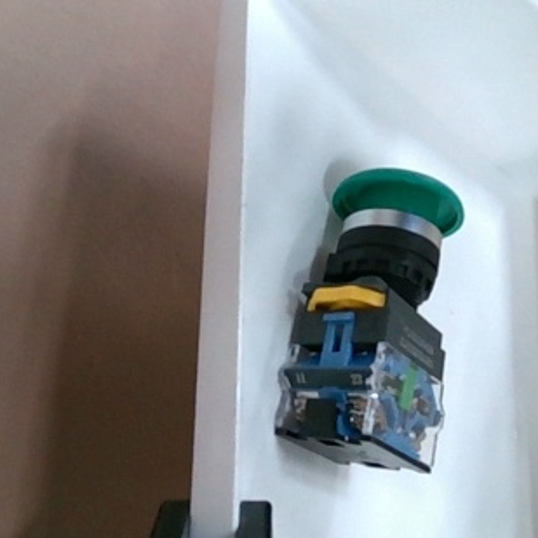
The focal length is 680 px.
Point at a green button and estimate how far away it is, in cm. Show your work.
Position in the image: (413, 192)
Endpoints: (338, 187), (461, 209)
Apparent span = sqrt((461 - 338)^2 + (209 - 187)^2) = 125 px
Physical span: about 3.9 cm
Distance = focal length * physical span / apparent span = 680 * 3.9 / 125 = 21.2 cm
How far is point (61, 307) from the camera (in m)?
0.22
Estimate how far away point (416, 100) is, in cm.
25.8
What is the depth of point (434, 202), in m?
0.21
